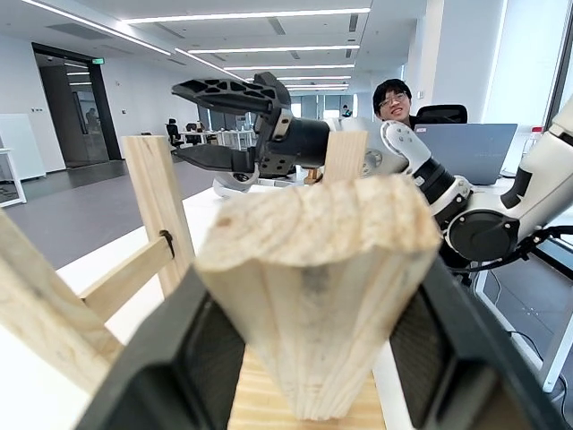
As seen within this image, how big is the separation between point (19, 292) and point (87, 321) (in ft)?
0.113

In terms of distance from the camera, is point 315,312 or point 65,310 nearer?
point 315,312

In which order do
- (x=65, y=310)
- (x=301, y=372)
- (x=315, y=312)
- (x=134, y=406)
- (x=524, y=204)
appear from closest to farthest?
(x=134, y=406) < (x=315, y=312) < (x=301, y=372) < (x=65, y=310) < (x=524, y=204)

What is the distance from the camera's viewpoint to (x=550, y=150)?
281 millimetres

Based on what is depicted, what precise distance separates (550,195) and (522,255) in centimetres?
8.2

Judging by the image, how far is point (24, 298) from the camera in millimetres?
128

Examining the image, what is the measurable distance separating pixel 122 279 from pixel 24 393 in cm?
21.2

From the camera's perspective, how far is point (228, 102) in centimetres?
24.3

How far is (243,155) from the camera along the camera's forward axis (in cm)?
27.8

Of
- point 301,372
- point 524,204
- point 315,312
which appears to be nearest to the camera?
point 315,312

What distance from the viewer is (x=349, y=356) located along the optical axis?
0.083 metres

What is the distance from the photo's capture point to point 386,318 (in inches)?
2.80

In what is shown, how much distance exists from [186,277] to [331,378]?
0.206 feet

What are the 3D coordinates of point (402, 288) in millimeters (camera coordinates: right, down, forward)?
(23, 14, 64)

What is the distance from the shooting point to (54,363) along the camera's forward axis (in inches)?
6.00

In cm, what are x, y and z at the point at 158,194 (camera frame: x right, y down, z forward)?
(-11.8, -2.8, 22.2)

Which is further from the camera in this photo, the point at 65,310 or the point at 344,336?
the point at 65,310

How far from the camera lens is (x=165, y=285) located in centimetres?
25.3

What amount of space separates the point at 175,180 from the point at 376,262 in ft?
0.695

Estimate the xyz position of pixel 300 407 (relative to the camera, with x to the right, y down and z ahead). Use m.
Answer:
(-0.001, 0.079, 0.120)

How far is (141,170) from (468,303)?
236mm

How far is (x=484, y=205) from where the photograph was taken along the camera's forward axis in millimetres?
321

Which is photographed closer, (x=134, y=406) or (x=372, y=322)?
(x=134, y=406)
